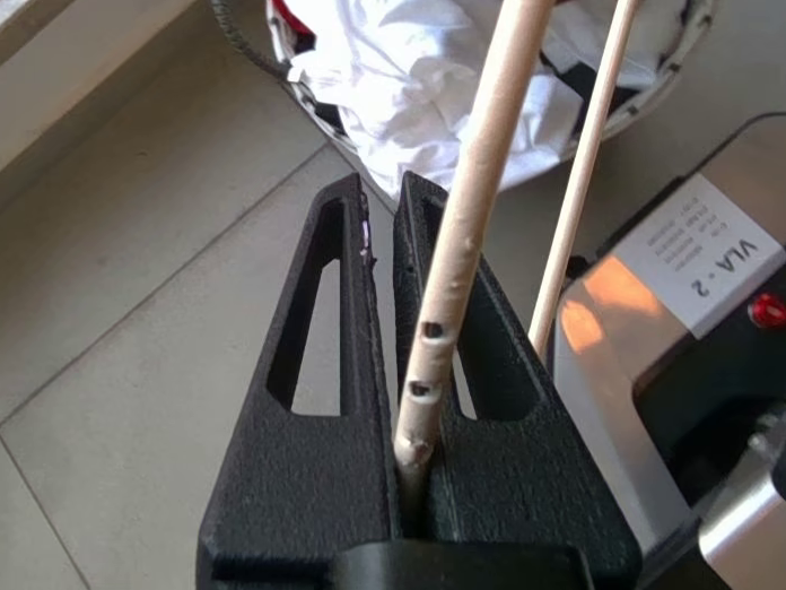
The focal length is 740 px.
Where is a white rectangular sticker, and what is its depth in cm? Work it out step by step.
Location: (698, 249)
Opposite edges: (656, 209), (745, 298)
Apparent span = sqrt((745 - 656)^2 + (298 - 209)^2) = 126 px
Real span: about 9.9 cm
Distance from the camera = focal length * real span / apparent span = 740 * 9.9 / 126 = 58.1 cm
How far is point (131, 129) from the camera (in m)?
1.103
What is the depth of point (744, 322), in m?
0.583
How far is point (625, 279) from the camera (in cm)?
62.6
